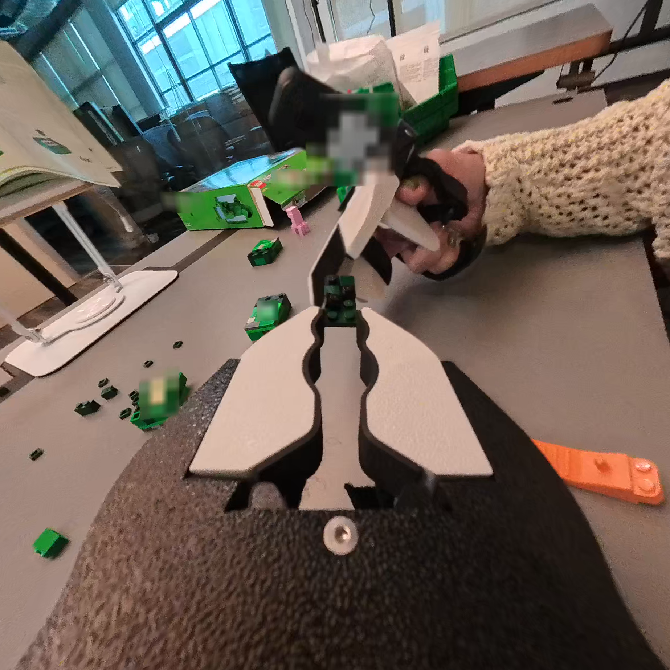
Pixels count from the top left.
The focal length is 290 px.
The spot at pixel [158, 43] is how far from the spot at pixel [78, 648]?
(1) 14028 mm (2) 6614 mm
(2)

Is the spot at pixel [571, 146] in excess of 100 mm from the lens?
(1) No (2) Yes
(2)

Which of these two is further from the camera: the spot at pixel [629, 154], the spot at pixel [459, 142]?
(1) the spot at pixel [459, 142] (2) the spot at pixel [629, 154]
(1)

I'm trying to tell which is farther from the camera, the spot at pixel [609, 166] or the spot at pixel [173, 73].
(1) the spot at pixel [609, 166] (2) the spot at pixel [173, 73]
(2)

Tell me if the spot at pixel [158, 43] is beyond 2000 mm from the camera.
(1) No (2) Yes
(2)

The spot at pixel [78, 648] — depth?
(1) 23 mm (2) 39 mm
(2)

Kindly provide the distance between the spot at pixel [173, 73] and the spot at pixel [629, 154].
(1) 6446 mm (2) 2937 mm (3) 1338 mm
(1)

